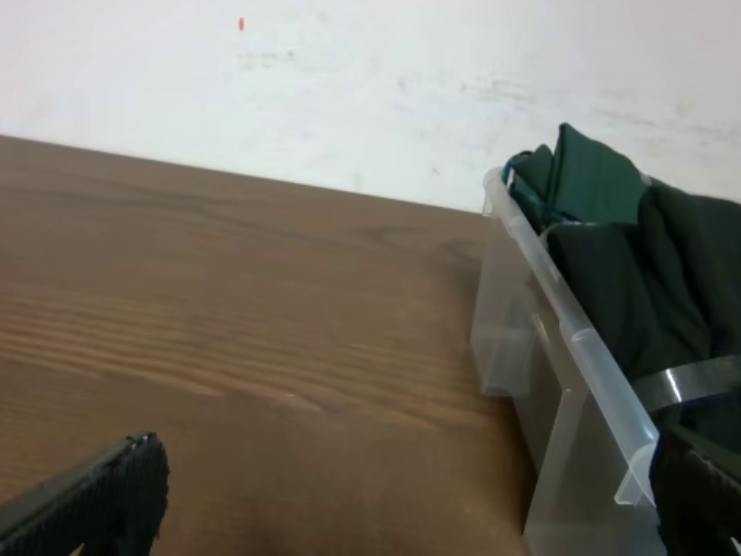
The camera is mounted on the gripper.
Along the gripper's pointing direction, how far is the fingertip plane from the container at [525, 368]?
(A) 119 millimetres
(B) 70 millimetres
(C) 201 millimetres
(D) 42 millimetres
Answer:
C
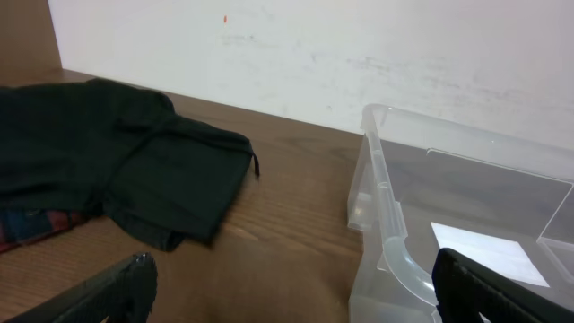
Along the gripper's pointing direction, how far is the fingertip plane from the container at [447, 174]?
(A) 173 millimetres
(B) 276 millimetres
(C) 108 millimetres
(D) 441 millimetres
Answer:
B
